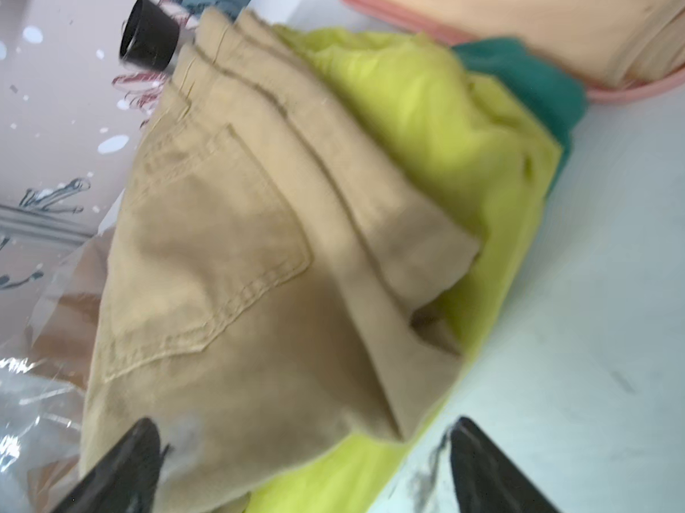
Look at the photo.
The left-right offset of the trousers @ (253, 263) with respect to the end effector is 2 centimetres to the left.
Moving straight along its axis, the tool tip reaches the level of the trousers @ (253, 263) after 8 centimetres.
